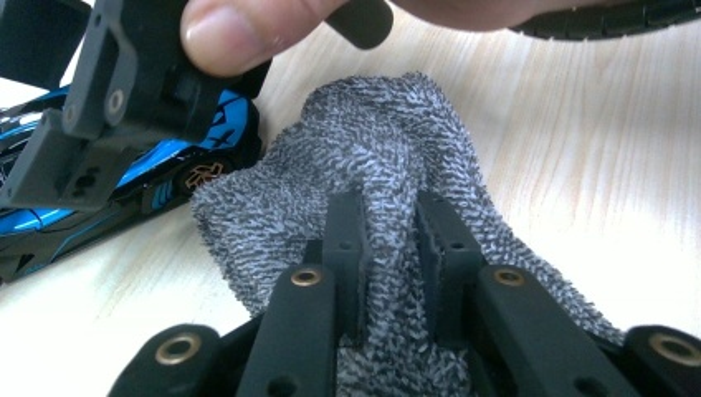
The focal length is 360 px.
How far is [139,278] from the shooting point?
0.459 ft

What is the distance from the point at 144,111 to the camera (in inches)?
3.19

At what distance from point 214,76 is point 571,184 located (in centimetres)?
15.7

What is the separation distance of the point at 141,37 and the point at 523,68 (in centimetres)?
18.9

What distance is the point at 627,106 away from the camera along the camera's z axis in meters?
0.186

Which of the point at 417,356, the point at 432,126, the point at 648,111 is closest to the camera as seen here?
the point at 417,356

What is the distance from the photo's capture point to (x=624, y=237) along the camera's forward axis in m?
0.154

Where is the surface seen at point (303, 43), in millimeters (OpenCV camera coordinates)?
(-27, -87, 201)

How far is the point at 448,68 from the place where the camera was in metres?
0.195

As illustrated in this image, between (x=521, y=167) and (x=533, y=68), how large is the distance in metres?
0.068

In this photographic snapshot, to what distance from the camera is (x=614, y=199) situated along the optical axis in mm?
162

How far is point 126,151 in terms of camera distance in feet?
0.349

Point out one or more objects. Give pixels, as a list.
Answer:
- blue toy car (124,177)
- grey cloth (389,166)

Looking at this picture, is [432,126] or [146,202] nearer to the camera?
[432,126]

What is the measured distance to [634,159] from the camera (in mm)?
172

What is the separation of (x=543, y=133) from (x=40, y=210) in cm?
21.5

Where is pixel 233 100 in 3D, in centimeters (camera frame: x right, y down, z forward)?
(-5.2, -4.4, 16.0)

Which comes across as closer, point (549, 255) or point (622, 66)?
point (549, 255)
